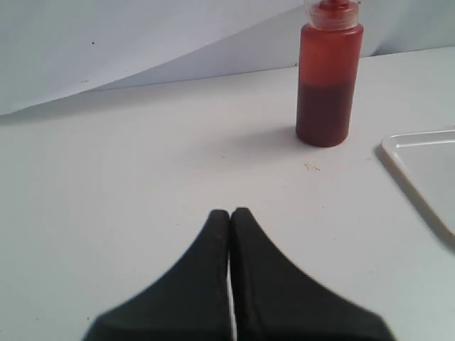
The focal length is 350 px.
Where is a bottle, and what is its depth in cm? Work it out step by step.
Location: (327, 85)
Endpoints: (299, 69), (355, 76)
Apparent size = √((355 - 299)² + (76 - 69)²) = 56 px
Physical size ≈ 6.7 cm
Depth = focal length · physical size / apparent size = 350 · 6.7 / 56 = 41.9 cm
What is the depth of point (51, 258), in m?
0.339
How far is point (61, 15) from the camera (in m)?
0.544
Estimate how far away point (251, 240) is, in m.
0.098
